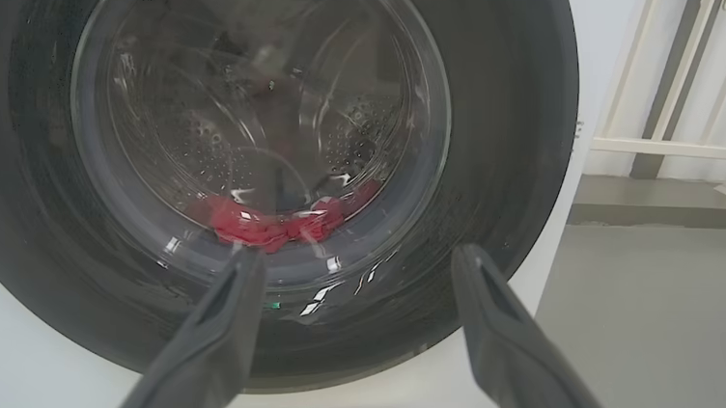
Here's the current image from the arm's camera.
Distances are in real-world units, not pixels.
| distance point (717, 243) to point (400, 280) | 147.4 centimeters |
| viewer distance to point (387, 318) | 44.7 centimeters |
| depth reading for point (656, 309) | 108.9 centimeters |
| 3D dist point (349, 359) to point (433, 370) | 13.8 centimeters |
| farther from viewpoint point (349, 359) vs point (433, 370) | point (433, 370) |
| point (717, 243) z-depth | 145.0 centimeters |
